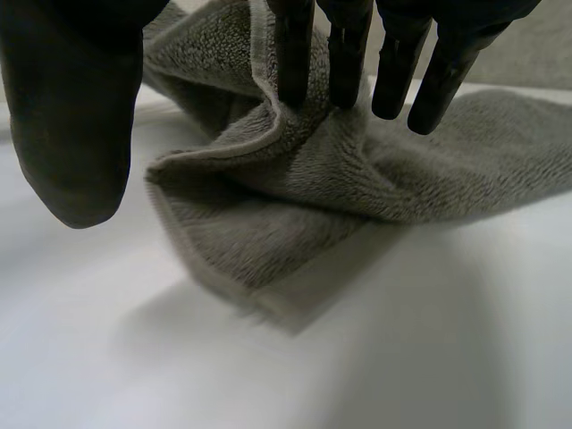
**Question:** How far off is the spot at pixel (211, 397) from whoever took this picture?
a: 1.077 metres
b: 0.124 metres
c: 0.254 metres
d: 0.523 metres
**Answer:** b

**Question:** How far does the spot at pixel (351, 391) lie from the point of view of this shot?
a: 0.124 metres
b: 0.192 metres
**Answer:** a

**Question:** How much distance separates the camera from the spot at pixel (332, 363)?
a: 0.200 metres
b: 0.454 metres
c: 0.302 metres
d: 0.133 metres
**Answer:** d

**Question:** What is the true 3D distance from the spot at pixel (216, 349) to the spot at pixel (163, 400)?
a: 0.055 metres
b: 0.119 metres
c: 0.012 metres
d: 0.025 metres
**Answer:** d

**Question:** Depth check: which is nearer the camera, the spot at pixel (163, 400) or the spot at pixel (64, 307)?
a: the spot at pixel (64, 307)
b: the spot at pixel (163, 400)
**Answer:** b

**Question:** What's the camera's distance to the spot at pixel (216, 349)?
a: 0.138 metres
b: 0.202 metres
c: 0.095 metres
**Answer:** a

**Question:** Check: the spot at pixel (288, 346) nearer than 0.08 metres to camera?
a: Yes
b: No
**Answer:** b

